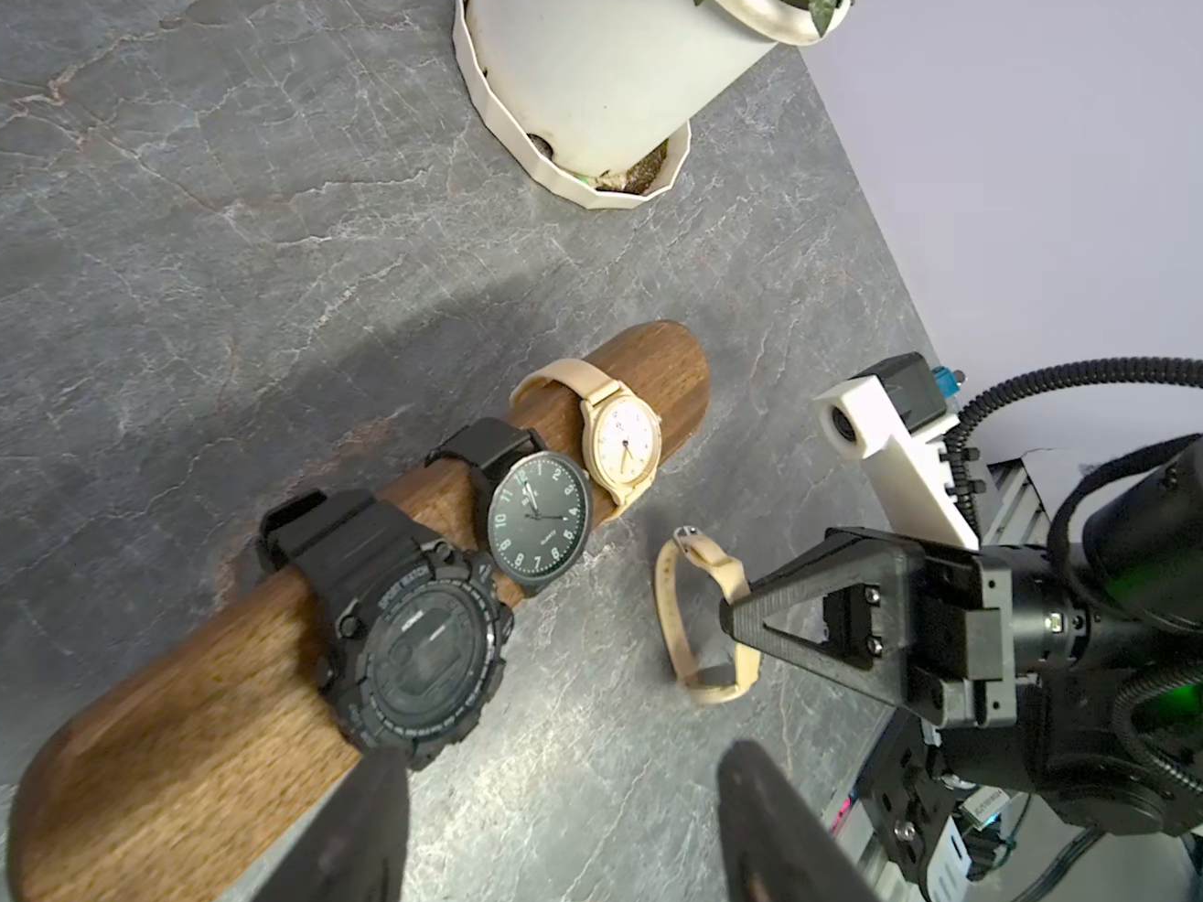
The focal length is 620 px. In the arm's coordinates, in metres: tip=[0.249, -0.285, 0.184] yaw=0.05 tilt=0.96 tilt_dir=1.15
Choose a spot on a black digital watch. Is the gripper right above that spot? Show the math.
Black digital watch: pixel (419, 642)
Spot straight below the gripper: (304, 718)
Gap right in the picture ≈ 0.003 m
Gap up in the picture ≈ 0.021 m
Picture right, in the arm's axes = (cos(yaw), sin(yaw)) = (cos(0.05), sin(0.05)) = (0.999, 0.050)
Picture up, in the arm's axes = (-sin(yaw), cos(yaw)) = (-0.050, 0.999)
Move = gap right × picture right + gap up × picture up = 0.003 × (0.999, 0.050) + 0.021 × (-0.050, 0.999) = (0.002, 0.021) m
New position = tip + move = (0.249, -0.285) + (0.002, 0.021) = (0.251, -0.264) m
Distance to move = √(0.002² + 0.021²) = 0.021 m
Lined up (within 0.02 m)? 0.021 ≥ 0.02, so no
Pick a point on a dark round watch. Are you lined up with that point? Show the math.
Dark round watch: pixel (536, 515)
Spot straight below the gripper: (304, 718)
Gap right in the picture ≈ 0.042 m
Gap up in the picture ≈ 0.058 m
Picture right, in the arm's axes = (cos(yaw), sin(yaw)) = (cos(0.05), sin(0.05)) = (0.999, 0.050)
Picture up, in the arm's axes = (-sin(yaw), cos(yaw)) = (-0.050, 0.999)
Move = gap right × picture right + gap up × picture up = 0.042 × (0.999, 0.050) + 0.058 × (-0.050, 0.999) = (0.039, 0.060) m
New position = tip + move = (0.249, -0.285) + (0.039, 0.060) = (0.288, -0.225) m
Distance to move = √(0.039² + 0.060²) = 0.072 m
Lined up (within 0.02 m)? 0.072 ≥ 0.02, so no
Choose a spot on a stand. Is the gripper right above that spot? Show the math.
Stand: pixel (198, 745)
Spot straight below the gripper: (304, 718)
Gap right in the picture ≈ -0.042 m
Gap up in the picture ≈ 0.000 m
Picture right, in the arm's axes = (cos(yaw), sin(yaw)) = (cos(0.05), sin(0.05)) = (0.999, 0.050)
Picture up, in the arm's axes = (-sin(yaw), cos(yaw)) = (-0.050, 0.999)
Move = gap right × picture right + gap up × picture up = -0.042 × (0.999, 0.050) + 0.000 × (-0.050, 0.999) = (-0.042, -0.002) m
New position = tip + move = (0.249, -0.285) + (-0.042, -0.002) = (0.207, -0.287) m
Distance to move = √((-0.042)² + (-0.002)²) = 0.042 m
Lined up (within 0.02 m)? 0.042 ≥ 0.02, so no
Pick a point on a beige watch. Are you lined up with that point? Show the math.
Beige watch: pixel (620, 446)
Spot straight below the gripper: (304, 718)
Gap right in the picture ≈ 0.074 m
Gap up in the picture ≈ 0.084 m
Picture right, in the arm's axes = (cos(yaw), sin(yaw)) = (cos(0.05), sin(0.05)) = (0.999, 0.050)
Picture up, in the arm's axes = (-sin(yaw), cos(yaw)) = (-0.050, 0.999)
Move = gap right × picture right + gap up × picture up = 0.074 × (0.999, 0.050) + 0.084 × (-0.050, 0.999) = (0.070, 0.088) m
New position = tip + move = (0.249, -0.285) + (0.070, 0.088) = (0.319, -0.197) m
Distance to move = √(0.070² + 0.088²) = 0.112 m
Lined up (within 0.02 m)? 0.112 ≥ 0.02, so no
